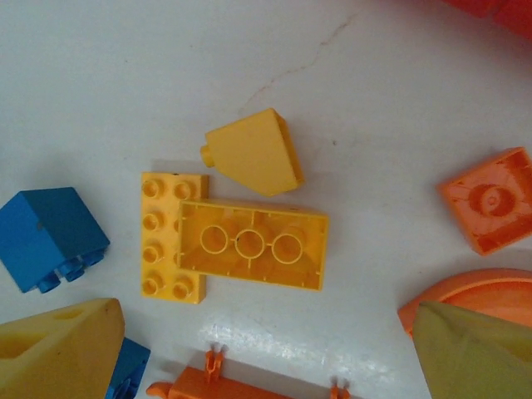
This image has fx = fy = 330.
Okay, and how long is the upside-down yellow brick located at (253,245)?
Options: 64 mm | 38 mm | 106 mm | 177 mm
64 mm
What gripper opening do I need for the upside-down yellow brick located at (253,245)?
Options: 21 mm | 32 mm
32 mm
What is the Euclidean distance between the upside-down yellow brick located at (253,245) and the yellow sloped brick located at (252,151)?
Options: 143 mm | 77 mm | 41 mm
41 mm
Can you tell how far the yellow sloped brick located at (252,151) is from the camera?
Options: 442 mm | 234 mm | 124 mm
124 mm
Estimate the true distance between the blue cube brick located at (50,237) and the flat yellow studded plate located at (166,249).
Options: 51 mm | 35 mm | 23 mm
51 mm
Range to the upside-down yellow brick located at (253,245)?
Options: 31 mm | 140 mm | 66 mm | 14 mm
140 mm
